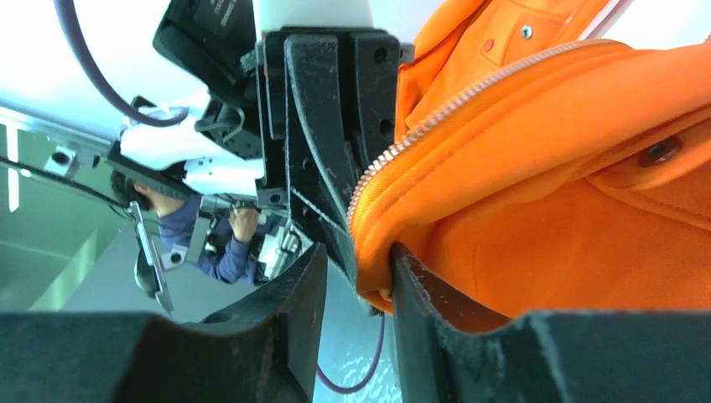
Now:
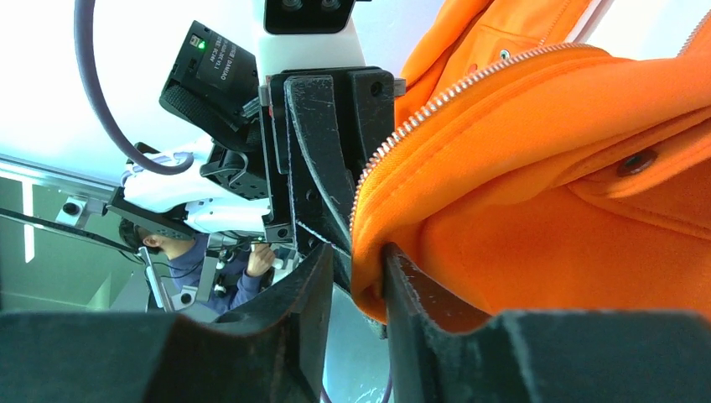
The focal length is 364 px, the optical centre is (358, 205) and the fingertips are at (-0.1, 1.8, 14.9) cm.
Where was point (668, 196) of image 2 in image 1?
[690, 189]
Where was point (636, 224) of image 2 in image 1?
[655, 218]
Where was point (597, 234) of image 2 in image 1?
[614, 228]
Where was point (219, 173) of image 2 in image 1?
[213, 129]
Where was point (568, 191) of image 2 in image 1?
[586, 182]
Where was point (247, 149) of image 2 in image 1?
[244, 104]
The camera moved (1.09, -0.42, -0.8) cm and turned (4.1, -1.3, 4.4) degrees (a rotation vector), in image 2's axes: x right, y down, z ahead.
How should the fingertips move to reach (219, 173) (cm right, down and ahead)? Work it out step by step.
Same point in image 1: (213, 129)
Lens distortion: small
With the camera's turn undone = (213, 129) rotated by (-4.1, 1.3, -4.4) degrees = (220, 167)
Parallax in y = 167 - 173 = -6 px, too small to triangulate
Depth by eye ~ 32.0 cm
Right of the camera ~ -12.4 cm
Down from the camera ~ -2.9 cm
Offset = (right, down, depth) - fingertips = (-12.4, -2.9, 32.0) - (-0.1, 1.8, 14.9) = (-12.3, -4.7, 17.1) cm
If I closed now, would that point be between the fingertips? no
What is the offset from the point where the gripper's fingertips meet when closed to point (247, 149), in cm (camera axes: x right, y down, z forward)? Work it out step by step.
Same point in image 1: (244, 104)
Lens distortion: small
With the camera's turn undone = (244, 104) rotated by (-4.1, 1.3, -4.4) degrees = (249, 141)
Parallax in y = 141 - 149 = -8 px, too small to triangulate
Depth by eye ~ 27.7 cm
Right of the camera = (x - centre x) * depth / focal length = (247 - 358) * 27.7 / 364 = -8.4 cm
Down from the camera = (y - centre y) * depth / focal length = (149 - 205) * 27.7 / 364 = -4.3 cm
Offset = (right, down, depth) - fingertips = (-8.4, -4.3, 27.7) - (-0.1, 1.8, 14.9) = (-8.3, -6.1, 12.8) cm
If I closed now, would that point be between the fingertips? no
